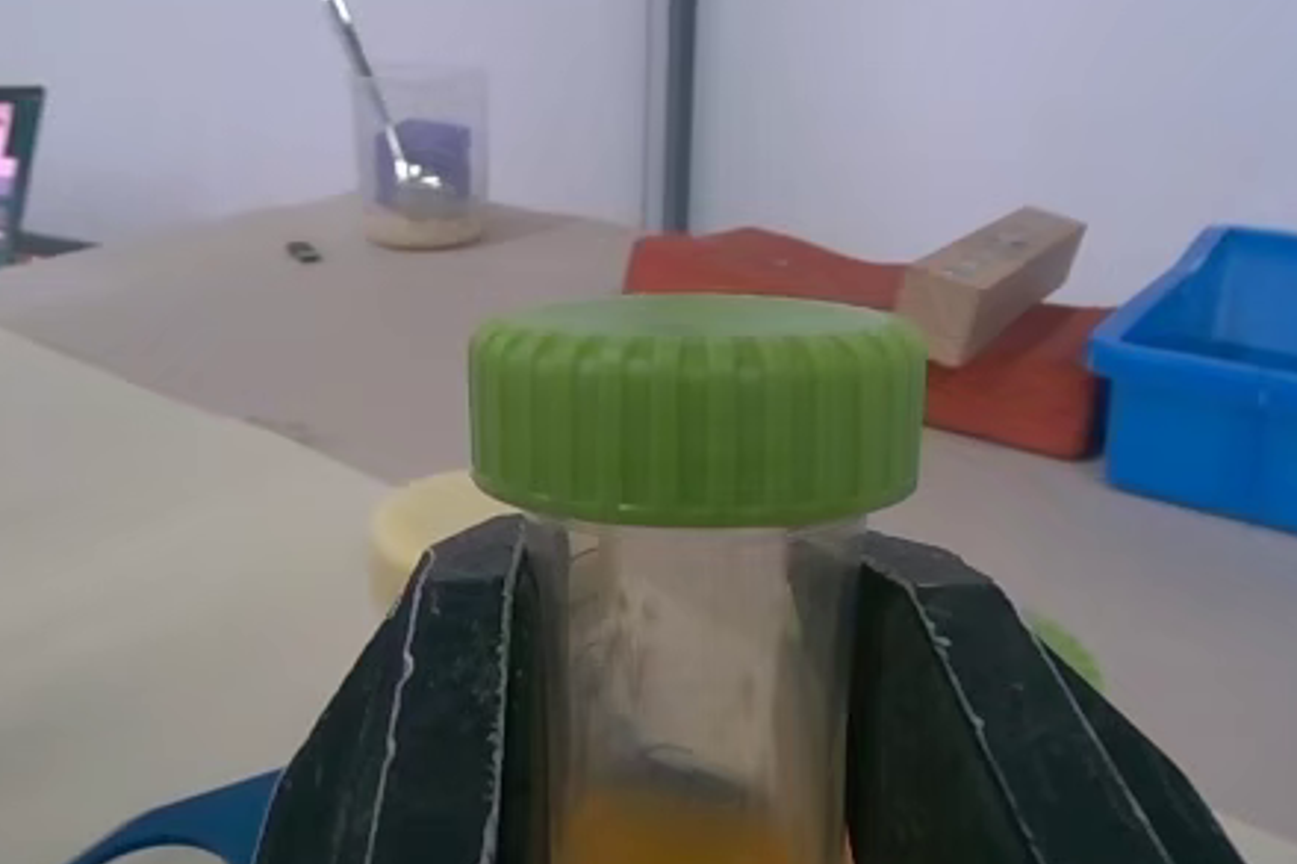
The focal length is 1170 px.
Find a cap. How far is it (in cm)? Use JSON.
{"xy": [688, 408], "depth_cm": 7.1}
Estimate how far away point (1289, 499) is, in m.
0.394
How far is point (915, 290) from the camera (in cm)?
46.3
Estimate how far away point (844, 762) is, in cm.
8.5
